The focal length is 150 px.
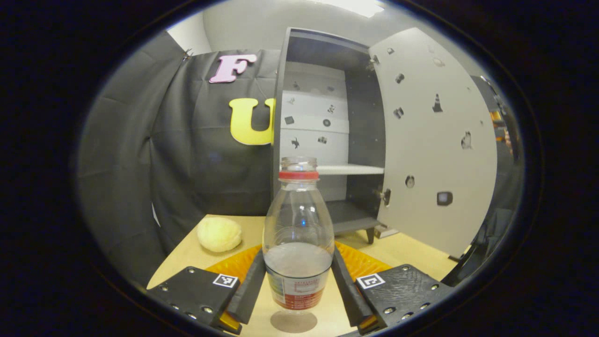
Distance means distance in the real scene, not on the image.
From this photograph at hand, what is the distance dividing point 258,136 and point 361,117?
1.786 feet

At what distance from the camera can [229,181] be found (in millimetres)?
764

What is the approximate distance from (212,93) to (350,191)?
3.435 feet

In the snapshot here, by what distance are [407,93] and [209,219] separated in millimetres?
860

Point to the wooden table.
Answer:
(412,252)

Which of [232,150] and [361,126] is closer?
[361,126]

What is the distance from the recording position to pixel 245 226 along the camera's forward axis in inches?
26.89

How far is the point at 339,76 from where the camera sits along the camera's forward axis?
0.700 metres

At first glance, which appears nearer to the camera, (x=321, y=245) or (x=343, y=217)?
(x=321, y=245)

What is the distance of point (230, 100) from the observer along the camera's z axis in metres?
0.751

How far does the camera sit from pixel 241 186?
2.576 ft

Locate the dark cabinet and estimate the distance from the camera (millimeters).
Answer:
(327,140), 716 millimeters

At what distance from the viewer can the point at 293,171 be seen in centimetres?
10.9

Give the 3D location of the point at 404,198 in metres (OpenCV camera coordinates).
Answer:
(0.327, 0.098, 0.372)

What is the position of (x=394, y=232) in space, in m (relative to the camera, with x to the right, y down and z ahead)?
(0.471, 0.344, 0.560)

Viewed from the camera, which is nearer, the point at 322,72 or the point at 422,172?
the point at 422,172

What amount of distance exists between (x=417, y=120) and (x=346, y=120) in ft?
1.486

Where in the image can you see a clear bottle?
(298, 220)

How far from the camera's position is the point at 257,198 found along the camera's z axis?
0.814m

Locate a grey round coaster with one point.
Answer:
[294,322]

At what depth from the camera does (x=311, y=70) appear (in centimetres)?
66.6
